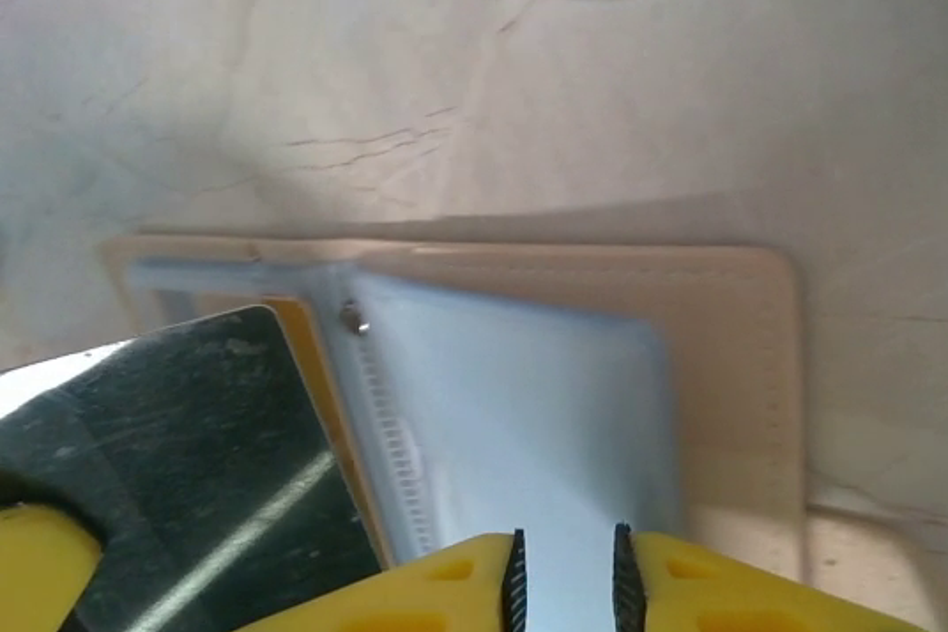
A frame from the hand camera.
- If the dark grey credit card near [186, 447] and the small snap stud near [356, 314] were packed in a box in reverse order from how the photo shows them, which side would the small snap stud near [356, 314] be on, left or right?
- Left.
- Cutting away the image from the bottom up, is the dark grey credit card near [186, 447] gone before the small snap stud near [356, 314]?
- Yes.
- Mirror the photo across its vertical centre line. From the small snap stud near [356, 314], which way is the dark grey credit card near [186, 447] now, left or right?
- Right.
- Sliding a ruler held flat across the picture from its top edge downward, which of the small snap stud near [356, 314] or the dark grey credit card near [186, 447] does the ruler reach first?
- The small snap stud.
